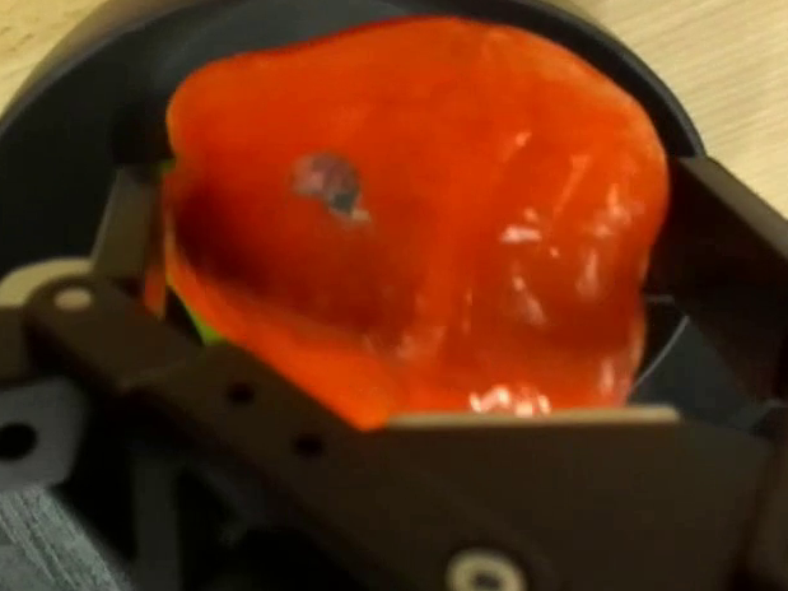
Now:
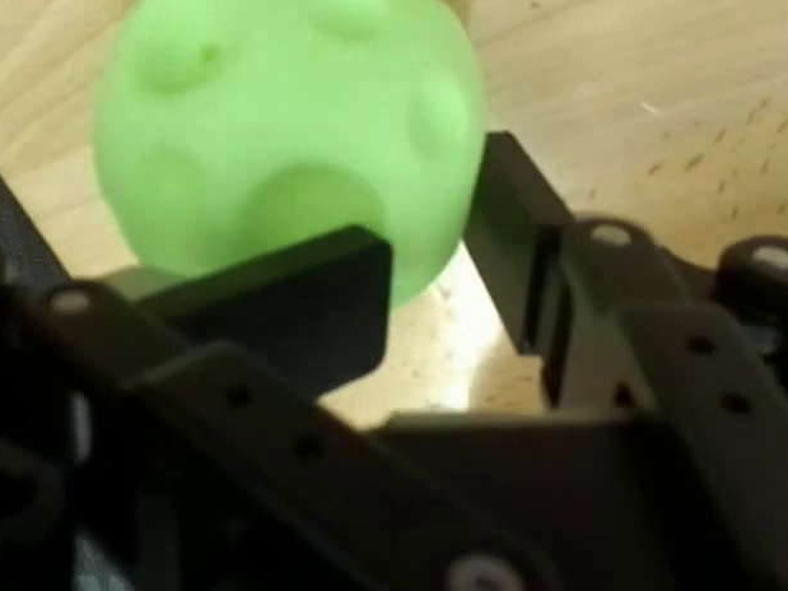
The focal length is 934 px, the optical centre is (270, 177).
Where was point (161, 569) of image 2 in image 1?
on the gripper
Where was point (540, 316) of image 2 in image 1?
on the gripper
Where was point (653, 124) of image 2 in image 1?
out of view
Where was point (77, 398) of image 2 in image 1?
on the gripper
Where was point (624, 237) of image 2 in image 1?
on the gripper
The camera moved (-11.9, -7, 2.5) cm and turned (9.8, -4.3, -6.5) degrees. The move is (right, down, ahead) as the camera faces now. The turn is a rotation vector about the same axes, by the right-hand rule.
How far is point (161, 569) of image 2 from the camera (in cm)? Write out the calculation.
Match in image 1: it moves with the camera, so can't triangulate
Depth by eye ≈ 9.6 cm
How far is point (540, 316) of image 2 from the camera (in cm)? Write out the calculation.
Match in image 1: it moves with the camera, so can't triangulate
Depth by eye ≈ 14.2 cm
